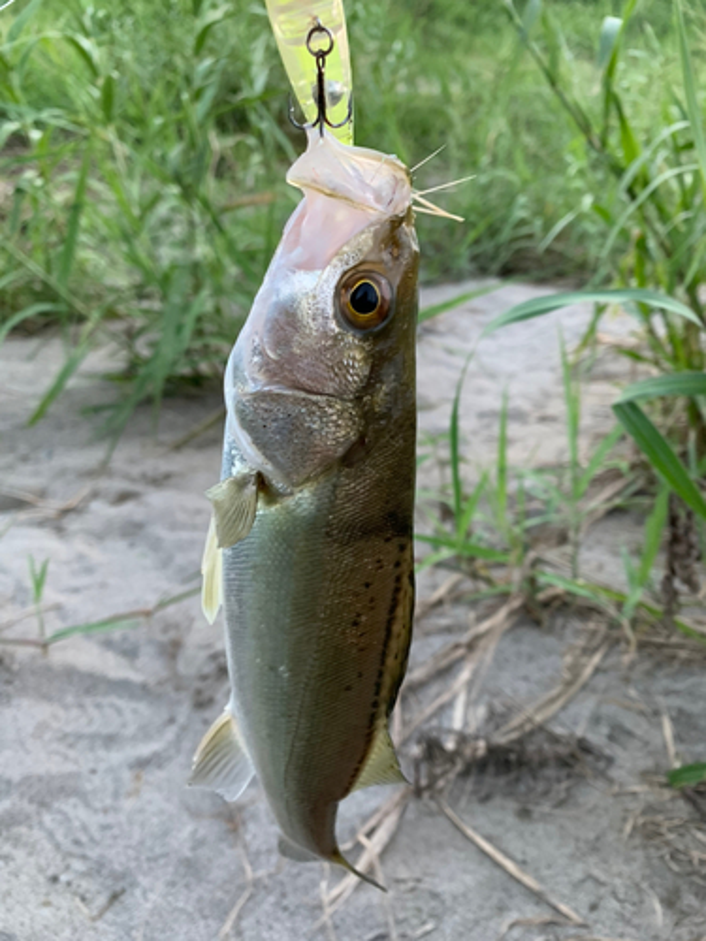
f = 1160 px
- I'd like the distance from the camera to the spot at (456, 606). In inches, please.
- Approximately 35.4 inches
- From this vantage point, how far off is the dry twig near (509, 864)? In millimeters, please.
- Approximately 672 millimeters
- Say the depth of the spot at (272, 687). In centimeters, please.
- Approximately 47.0 centimeters
